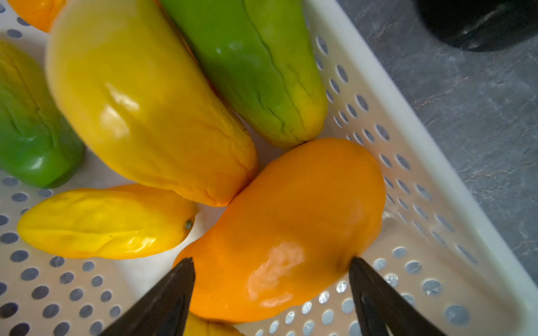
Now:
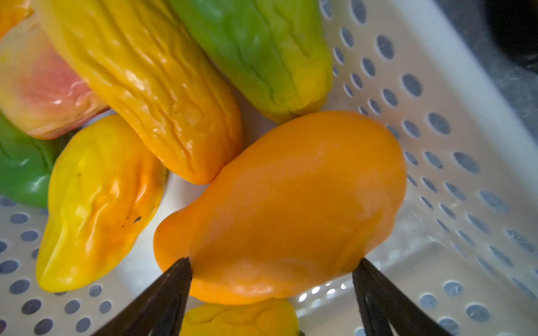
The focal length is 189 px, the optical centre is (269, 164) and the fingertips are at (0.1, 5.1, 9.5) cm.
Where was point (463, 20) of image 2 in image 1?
[398, 8]
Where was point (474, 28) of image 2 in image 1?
[409, 14]
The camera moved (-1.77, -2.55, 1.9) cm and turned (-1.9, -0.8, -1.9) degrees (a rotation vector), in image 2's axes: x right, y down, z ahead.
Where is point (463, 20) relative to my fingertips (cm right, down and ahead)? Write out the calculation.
In image 1: (398, 8)
Lens distortion: small
Without the rotation = (398, 8) rotated by (1.9, 0.8, 1.9) degrees = (411, 0)
Parallax in x = 411 - 463 = -52 px
Pixels from centre = 411 - 269 = 142 px
Depth = (focal length × move right - pixels from centre × move ahead) / parallax = (189 × (-1.77) - 142 × 1.9) / (-52) = (-334.53 - 269.8) / (-52) = -604.33 / (-52) = 11.6 cm
Right of the camera ≈ 12.0 cm
Down from the camera ≈ -8.3 cm
Offset = (right, down, depth) - fingertips = (12.0, -8.3, 11.6) - (0.1, 5.1, 9.5) = (11.9, -13.4, 2.1) cm
Would the fingertips close on that exact spot? no
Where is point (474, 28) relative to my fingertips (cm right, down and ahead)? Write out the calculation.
In image 1: (409, 14)
Lens distortion: small
Without the rotation = (409, 14) rotated by (1.9, 0.8, 1.9) degrees = (422, 7)
Parallax in x = 422 - 474 = -52 px
Pixels from centre = 422 - 269 = 153 px
Depth = (focal length × move right - pixels from centre × move ahead) / parallax = (189 × (-1.77) - 153 × 1.9) / (-52) = (-334.53 - 290.7) / (-52) = -625.23 / (-52) = 12.0 cm
Right of the camera ≈ 13.1 cm
Down from the camera ≈ -8.1 cm
Offset = (right, down, depth) - fingertips = (13.1, -8.1, 12.0) - (0.1, 5.1, 9.5) = (13.0, -13.2, 2.5) cm
Would the fingertips close on that exact spot? no
